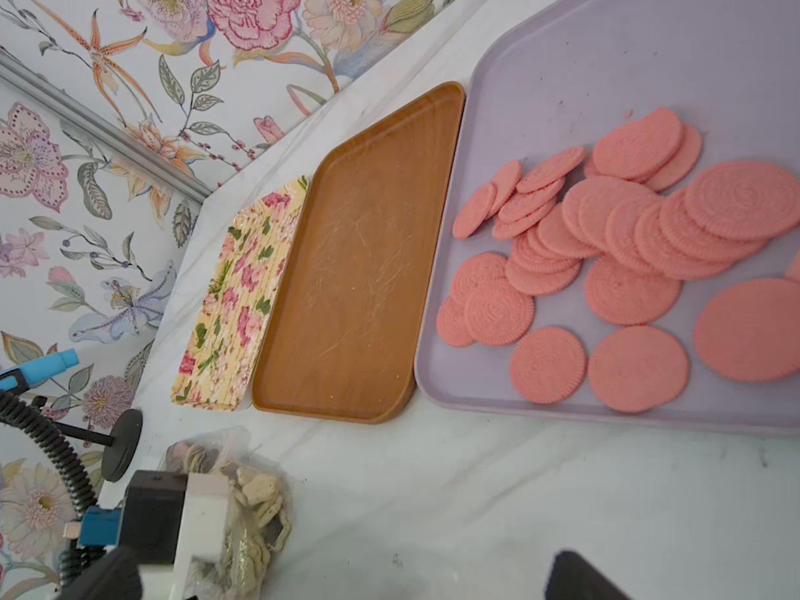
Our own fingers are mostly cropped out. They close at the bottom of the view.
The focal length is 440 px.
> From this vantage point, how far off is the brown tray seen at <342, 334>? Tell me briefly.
That's 404 mm.
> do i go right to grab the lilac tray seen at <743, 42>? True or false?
True.
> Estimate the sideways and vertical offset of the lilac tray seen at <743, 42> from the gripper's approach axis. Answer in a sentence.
Move the gripper 212 mm to the right and 112 mm up.
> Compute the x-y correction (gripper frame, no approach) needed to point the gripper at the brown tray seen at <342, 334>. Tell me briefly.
Go 4 mm to the left and 94 mm down.
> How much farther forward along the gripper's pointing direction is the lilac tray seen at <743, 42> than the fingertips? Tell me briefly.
The lilac tray seen at <743, 42>: 212 mm.
